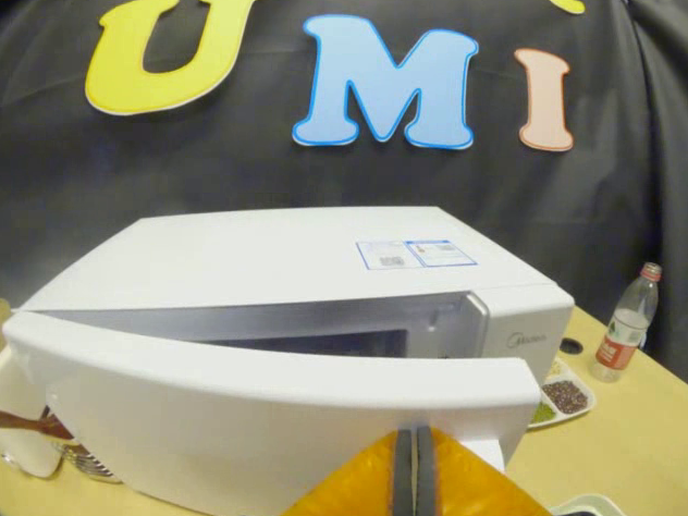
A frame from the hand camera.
which is deeper the surface at (521, 133) or the surface at (516, 427)
Format: JSON
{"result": "surface at (521, 133)"}
The surface at (279, 284) and the surface at (465, 392): which one is nearer to the camera? Format: JSON
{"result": "surface at (465, 392)"}
Is it the microwave door at (282, 413) or the surface at (182, 88) that's farther from the camera? Format: JSON
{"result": "surface at (182, 88)"}
Need the closer of the surface at (427, 167) and the surface at (195, 412) to the camera. Format: JSON
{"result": "surface at (195, 412)"}
